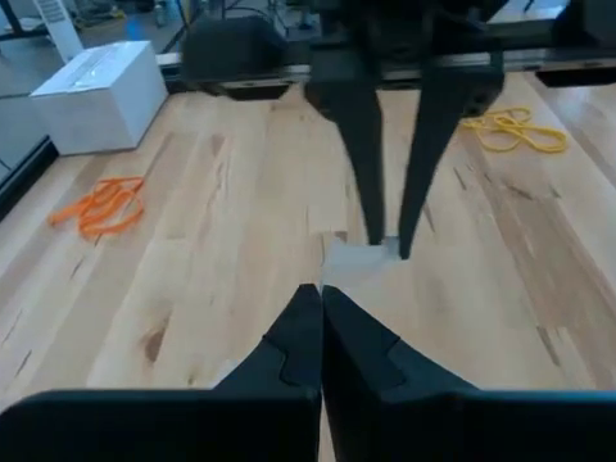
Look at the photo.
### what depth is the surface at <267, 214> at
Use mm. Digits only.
377

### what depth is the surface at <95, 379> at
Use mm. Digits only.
268

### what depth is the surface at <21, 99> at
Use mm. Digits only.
2595

